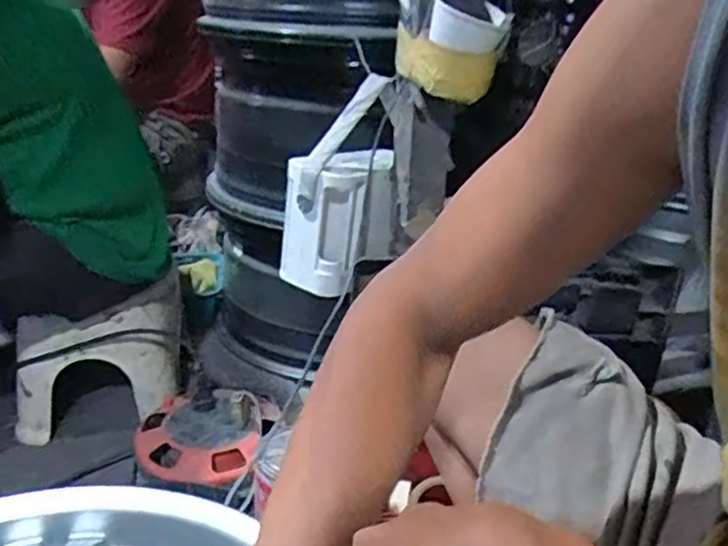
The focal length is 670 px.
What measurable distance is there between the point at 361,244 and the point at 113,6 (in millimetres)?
782

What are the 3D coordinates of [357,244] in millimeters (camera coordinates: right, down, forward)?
(-7, -34, 807)

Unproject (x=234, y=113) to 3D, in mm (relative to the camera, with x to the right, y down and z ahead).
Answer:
(-203, -250, 1043)

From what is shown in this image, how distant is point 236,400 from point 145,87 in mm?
781

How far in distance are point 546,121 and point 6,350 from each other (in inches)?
43.40

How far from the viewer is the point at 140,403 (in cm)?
96.1

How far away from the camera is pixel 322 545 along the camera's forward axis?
1.188 feet

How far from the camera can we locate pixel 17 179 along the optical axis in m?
0.75

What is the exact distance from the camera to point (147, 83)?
1377 mm

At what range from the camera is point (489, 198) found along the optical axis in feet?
1.16

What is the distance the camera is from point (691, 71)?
24.1 cm

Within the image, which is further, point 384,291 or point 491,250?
point 384,291

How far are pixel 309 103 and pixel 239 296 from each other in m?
0.35

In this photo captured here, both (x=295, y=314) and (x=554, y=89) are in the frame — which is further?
(x=295, y=314)

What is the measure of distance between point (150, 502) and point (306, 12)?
2.263ft

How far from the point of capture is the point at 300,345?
1165mm

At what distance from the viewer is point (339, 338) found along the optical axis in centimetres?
40.9

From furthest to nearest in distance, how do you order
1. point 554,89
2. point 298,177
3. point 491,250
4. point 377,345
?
point 298,177 → point 377,345 → point 491,250 → point 554,89

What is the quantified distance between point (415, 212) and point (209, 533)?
422 mm

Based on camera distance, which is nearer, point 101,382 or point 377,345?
point 377,345

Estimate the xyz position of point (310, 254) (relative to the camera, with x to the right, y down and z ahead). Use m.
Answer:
(-0.064, -0.022, 0.801)

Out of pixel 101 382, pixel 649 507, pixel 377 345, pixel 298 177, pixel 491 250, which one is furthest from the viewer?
pixel 101 382

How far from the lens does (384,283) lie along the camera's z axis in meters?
0.42
